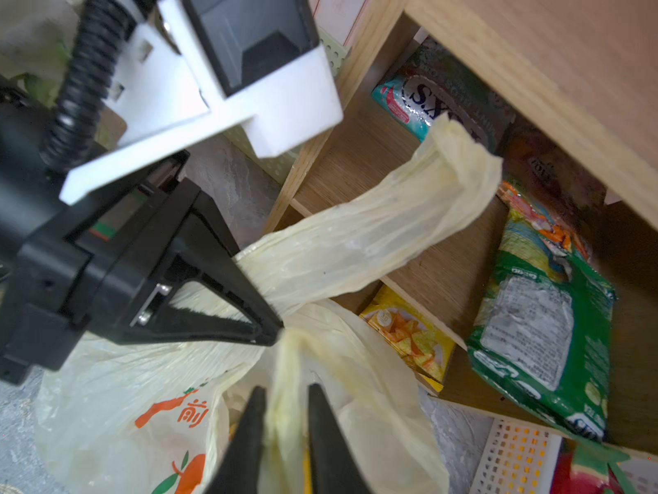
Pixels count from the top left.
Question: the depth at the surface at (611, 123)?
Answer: It's about 10.4 centimeters away.

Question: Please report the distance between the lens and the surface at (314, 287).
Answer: Somewhere near 13.2 centimeters.

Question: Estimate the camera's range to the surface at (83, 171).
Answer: 7.2 centimeters, roughly.

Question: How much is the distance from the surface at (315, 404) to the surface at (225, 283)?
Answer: About 5.9 centimeters apart.

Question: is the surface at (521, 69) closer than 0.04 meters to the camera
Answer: no

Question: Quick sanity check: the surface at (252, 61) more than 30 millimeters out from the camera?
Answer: yes

